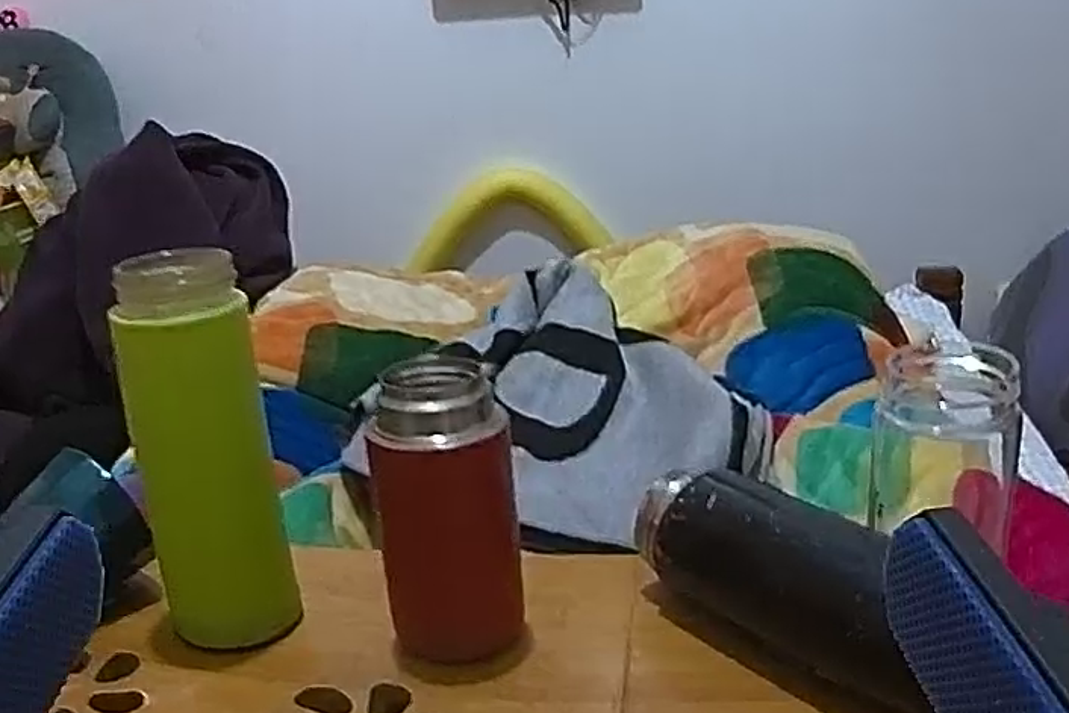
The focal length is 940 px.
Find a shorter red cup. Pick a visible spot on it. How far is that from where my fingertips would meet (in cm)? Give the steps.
Where the fingertips would meet: pixel (493, 515), depth: about 12.9 cm
Shorter red cup: pixel (447, 513), depth: about 36.7 cm
Forward = object depth - fingertip depth = 36.7 - 12.9 = 23.8 cm
Right of the fingertips: about -1.6 cm
Down from the fingertips: about 6.6 cm
Total distance = sqrt(forward^2 + right^2 + down^2) = sqrt(23.8^2 + (-1.6)^2 + 6.6^2) = 24.7 cm
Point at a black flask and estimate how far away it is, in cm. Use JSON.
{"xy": [788, 586], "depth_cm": 34.4}
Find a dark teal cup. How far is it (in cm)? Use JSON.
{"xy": [84, 488], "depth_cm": 42.2}
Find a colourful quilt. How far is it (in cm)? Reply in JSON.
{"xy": [709, 282], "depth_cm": 106.3}
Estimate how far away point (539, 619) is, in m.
0.416
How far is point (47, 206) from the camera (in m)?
1.795
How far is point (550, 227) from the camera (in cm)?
194.4
